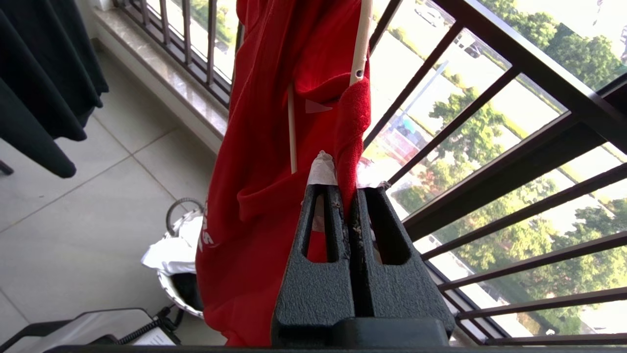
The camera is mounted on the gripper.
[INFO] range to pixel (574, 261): 64.1cm
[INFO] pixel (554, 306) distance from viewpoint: 71.1cm
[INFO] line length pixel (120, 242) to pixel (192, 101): 59.2cm
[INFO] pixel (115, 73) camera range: 153.1cm
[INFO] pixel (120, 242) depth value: 117.7cm
